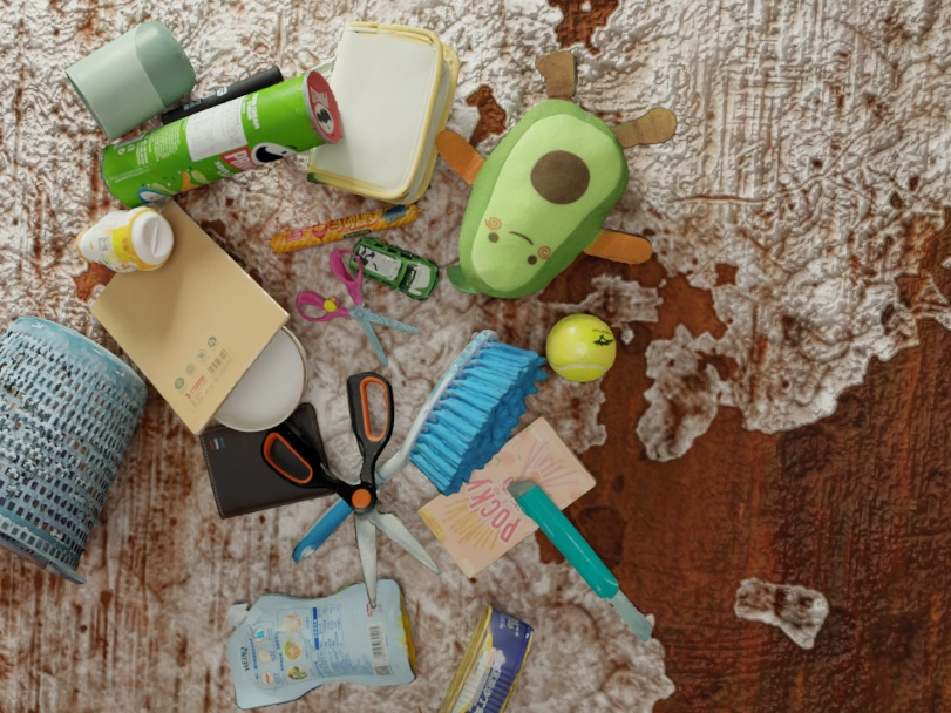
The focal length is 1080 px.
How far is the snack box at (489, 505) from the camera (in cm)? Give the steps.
Edge pixels: (441, 545), (569, 448)
Actual size across the view ≈ 15.6 cm
Size in the image = √((569 - 441)² + (545 - 448)²) = 161 px
Depth = focal length × actual size / size in the image = 1080 × 15.6 / 161 = 104.6 cm
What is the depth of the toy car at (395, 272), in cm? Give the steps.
Edge pixels: (352, 247), (437, 285)
Actual size across the view ≈ 9.1 cm
Size in the image = √((437 - 352)² + (285 - 247)²) = 93 px
Depth = focal length × actual size / size in the image = 1080 × 9.1 / 93 = 105.7 cm
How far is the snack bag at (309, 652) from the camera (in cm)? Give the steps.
Edge pixels: (228, 656), (410, 627)
Actual size across the view ≈ 18.5 cm
Size in the image = √((410 - 228)² + (656 - 627)²) = 184 px
Depth = focal length × actual size / size in the image = 1080 × 18.5 / 184 = 108.6 cm
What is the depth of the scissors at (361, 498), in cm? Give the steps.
Edge pixels: (374, 372), (425, 566)
Actual size across the view ≈ 19.2 cm
Size in the image = √((425 - 374)² + (566 - 372)²) = 201 px
Depth = focal length × actual size / size in the image = 1080 × 19.2 / 201 = 103.2 cm
